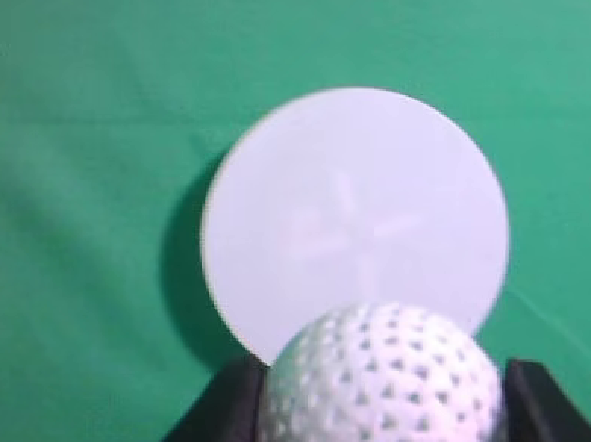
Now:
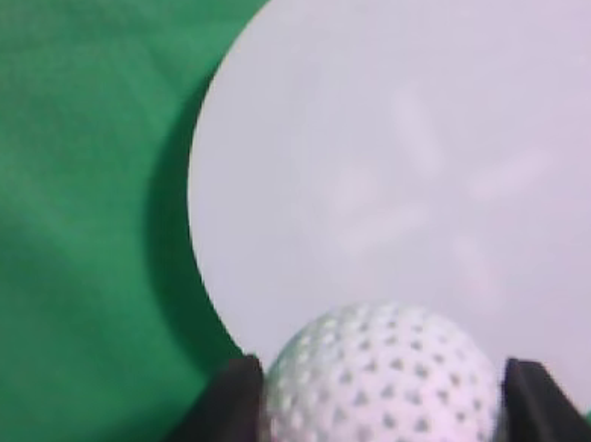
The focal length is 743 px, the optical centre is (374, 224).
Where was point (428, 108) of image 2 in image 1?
[354, 182]
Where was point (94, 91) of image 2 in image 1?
[149, 153]
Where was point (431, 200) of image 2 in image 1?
[350, 235]
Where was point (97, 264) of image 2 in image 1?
[129, 260]
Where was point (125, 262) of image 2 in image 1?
[148, 261]
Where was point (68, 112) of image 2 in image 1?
[129, 164]
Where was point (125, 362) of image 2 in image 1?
[135, 327]
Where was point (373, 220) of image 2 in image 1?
[315, 243]
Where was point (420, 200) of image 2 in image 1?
[344, 234]
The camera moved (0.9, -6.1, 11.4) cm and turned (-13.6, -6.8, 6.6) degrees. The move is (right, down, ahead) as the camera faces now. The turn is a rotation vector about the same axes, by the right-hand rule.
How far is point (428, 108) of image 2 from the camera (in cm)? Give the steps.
Match in image 1: (354, 182)
Lens distortion: small
With the camera's turn undone = (354, 182) rotated by (13.6, 6.8, -6.6) degrees = (428, -4)
Shift in y = -4 - 108 = -112 px
Pixels from centre = -4 - 224 = -228 px
Depth = (focal length · move down - pixels from centre · move ahead) / shift = (743 · (-6.1) - (-228) · 11.4) / (-112) = (-4532.3 - (-2599.2)) / (-112) = -1933.1 / (-112) = 17.3 cm
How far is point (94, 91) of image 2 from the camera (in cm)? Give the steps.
Match in image 1: (149, 153)
Lens distortion: small
With the camera's turn undone = (149, 153) rotated by (13.6, 6.8, -6.6) degrees = (217, -5)
Shift in x = 217 - 94 = 123 px
Pixels from centre = 217 - 374 = -157 px
Depth = (focal length · move right - pixels from centre · move ahead) / shift = (743 · 0.9 - (-157) · 11.4) / 123 = (668.7 - (-1789.8)) / 123 = 2458.5 / 123 = 20.0 cm
